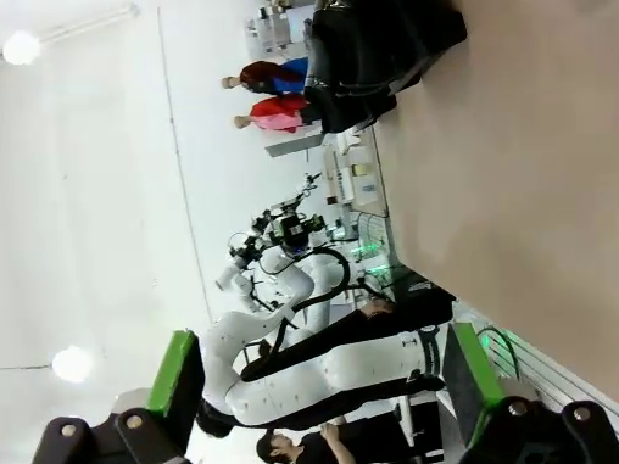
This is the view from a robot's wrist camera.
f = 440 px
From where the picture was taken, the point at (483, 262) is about 60.4 centimetres away.
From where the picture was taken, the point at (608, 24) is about 24.9 centimetres away.
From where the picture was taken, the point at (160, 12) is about 515.3 centimetres away.
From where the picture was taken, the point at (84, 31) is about 490.8 centimetres away.
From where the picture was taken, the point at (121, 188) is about 543.3 centimetres away.
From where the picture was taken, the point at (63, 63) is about 487.3 centimetres away.
